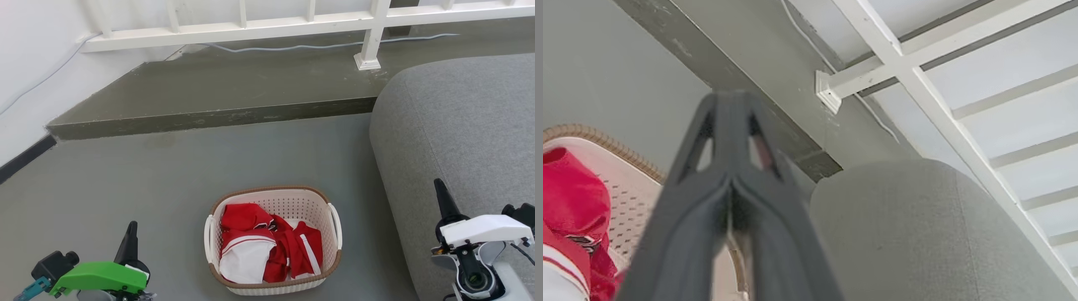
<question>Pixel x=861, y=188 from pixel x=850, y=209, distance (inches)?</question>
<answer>1.4</answer>
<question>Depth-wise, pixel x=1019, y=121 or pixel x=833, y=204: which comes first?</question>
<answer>pixel x=833, y=204</answer>
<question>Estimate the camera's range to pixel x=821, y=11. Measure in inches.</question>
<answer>44.3</answer>
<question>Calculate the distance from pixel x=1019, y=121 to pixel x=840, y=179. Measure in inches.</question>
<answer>24.6</answer>
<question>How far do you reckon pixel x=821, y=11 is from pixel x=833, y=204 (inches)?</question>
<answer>21.2</answer>
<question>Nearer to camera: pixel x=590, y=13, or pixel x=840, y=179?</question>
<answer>pixel x=590, y=13</answer>
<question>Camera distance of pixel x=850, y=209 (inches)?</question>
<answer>28.8</answer>
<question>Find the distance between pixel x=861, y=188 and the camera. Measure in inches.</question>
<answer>29.5</answer>
